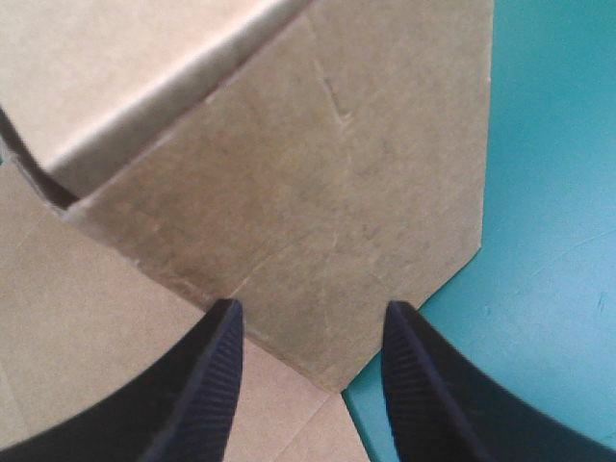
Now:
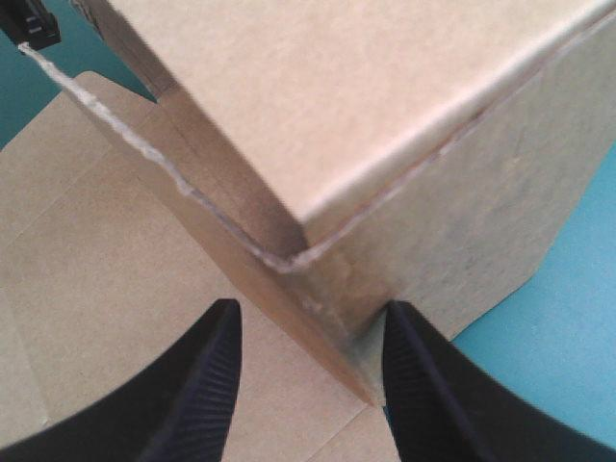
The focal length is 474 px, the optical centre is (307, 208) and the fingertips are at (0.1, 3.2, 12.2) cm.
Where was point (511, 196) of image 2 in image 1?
[372, 158]
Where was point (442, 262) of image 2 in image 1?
[317, 227]
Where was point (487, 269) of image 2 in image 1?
[402, 241]
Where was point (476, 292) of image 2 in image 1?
[404, 267]
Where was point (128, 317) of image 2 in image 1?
[100, 338]
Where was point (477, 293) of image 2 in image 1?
[407, 268]
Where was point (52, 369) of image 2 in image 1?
[33, 397]
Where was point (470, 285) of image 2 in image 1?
[387, 258]
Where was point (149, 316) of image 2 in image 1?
[119, 334]
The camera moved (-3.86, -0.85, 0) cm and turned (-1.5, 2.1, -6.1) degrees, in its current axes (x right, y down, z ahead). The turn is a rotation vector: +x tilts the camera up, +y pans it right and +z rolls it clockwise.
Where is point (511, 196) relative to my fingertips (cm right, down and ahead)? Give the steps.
Match in image 1: (372, 158)
Lens distortion: small
Without the rotation = (372, 158) rotated by (1.5, -2.1, 6.1) degrees = (360, 152)
Parallax in x = 360 - 511 = -151 px
Pixels from centre = 360 - 307 = 53 px
Depth = (focal length * move right - pixels from centre * move ahead) / parallax = (474 * (-3.86) - 53 * 0) / (-151) = (-1829.64 - 0) / (-151) = -1829.64 / (-151) = 12.1 cm
Right of the camera = (x - centre x) * depth / focal length = (511 - 307) * 12.1 / 474 = 5.2 cm
Down from the camera = (y - centre y) * depth / focal length = (196 - 208) * 12.1 / 474 = -0.3 cm
Offset = (right, down, depth) - fingertips = (5.2, -0.3, 12.1) - (0.1, 3.2, 12.2) = (5.1, -3.5, -0.1) cm
Is that point where the fingertips would close? no
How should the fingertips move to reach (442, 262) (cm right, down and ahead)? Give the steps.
Match in image 1: (317, 227)
Lens distortion: small
Without the rotation = (317, 227) rotated by (1.5, -2.1, 6.1) degrees = (298, 215)
Parallax in x = 298 - 442 = -144 px
Pixels from centre = 298 - 307 = -9 px
Depth = (focal length * move right - pixels from centre * move ahead) / parallax = (474 * (-3.86) - (-9) * 0) / (-144) = (-1829.64 - 0) / (-144) = -1829.64 / (-144) = 12.7 cm
Right of the camera = (x - centre x) * depth / focal length = (442 - 307) * 12.7 / 474 = 3.6 cm
Down from the camera = (y - centre y) * depth / focal length = (262 - 208) * 12.7 / 474 = 1.4 cm
Offset = (right, down, depth) - fingertips = (3.6, 1.4, 12.7) - (0.1, 3.2, 12.2) = (3.5, -1.8, 0.5) cm
Is that point where the fingertips would close? maybe
